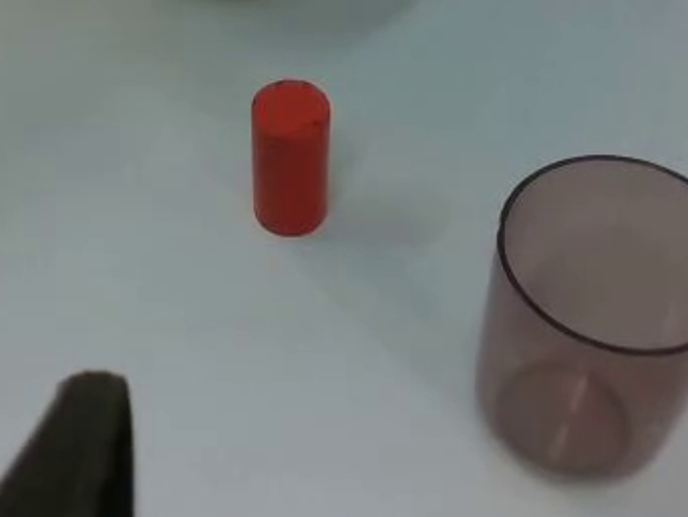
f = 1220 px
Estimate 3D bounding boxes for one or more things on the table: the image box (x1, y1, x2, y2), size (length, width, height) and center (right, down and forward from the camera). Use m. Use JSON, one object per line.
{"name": "red cylinder", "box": [251, 78, 330, 237], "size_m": [0.027, 0.025, 0.063], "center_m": [-0.021, -0.034, 0.462]}

